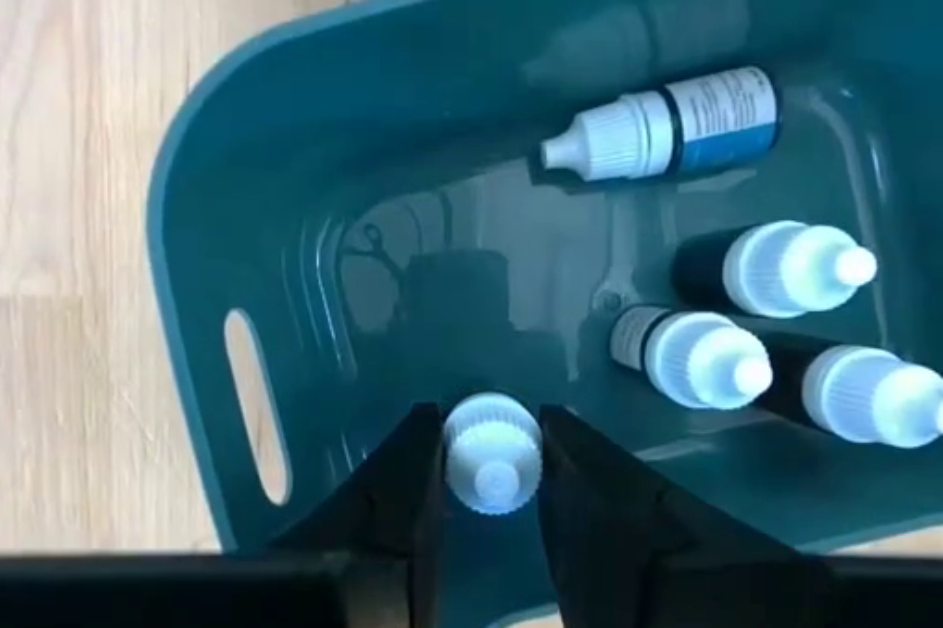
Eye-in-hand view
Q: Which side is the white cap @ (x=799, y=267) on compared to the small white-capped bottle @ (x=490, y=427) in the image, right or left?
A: right
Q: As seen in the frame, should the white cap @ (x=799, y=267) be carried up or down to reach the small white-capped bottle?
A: down
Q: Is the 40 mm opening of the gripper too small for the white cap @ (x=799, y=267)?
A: nope
